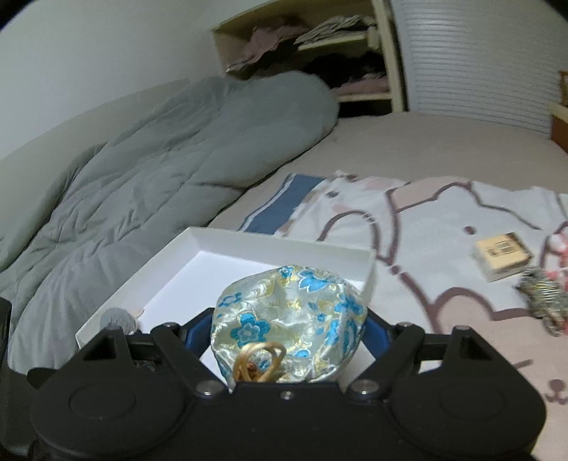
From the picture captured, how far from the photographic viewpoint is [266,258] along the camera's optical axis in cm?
36.4

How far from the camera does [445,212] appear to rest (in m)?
0.362

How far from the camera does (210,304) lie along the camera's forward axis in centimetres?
33.3

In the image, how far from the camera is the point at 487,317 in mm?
214

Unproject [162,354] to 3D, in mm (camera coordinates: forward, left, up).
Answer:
(69, 39, -33)

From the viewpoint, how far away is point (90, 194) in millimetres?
497

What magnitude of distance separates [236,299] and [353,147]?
27.26 inches

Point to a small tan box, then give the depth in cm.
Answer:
[501, 255], 24.1 cm

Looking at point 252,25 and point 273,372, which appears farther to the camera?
point 252,25

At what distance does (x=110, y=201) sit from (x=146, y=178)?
0.100 metres

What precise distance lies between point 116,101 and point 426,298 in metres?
1.091

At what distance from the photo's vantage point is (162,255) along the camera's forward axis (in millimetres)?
387

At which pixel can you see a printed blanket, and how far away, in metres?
[426,231], 0.342 metres

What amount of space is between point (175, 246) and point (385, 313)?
1.086ft

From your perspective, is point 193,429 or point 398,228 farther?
point 398,228

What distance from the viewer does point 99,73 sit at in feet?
2.027

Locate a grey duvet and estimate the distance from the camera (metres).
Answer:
(142, 184), 0.461 metres

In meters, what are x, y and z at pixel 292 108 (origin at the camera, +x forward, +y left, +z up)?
(0.799, -0.007, 0.461)

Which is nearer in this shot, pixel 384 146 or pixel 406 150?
pixel 406 150

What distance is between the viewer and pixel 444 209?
36.8 cm
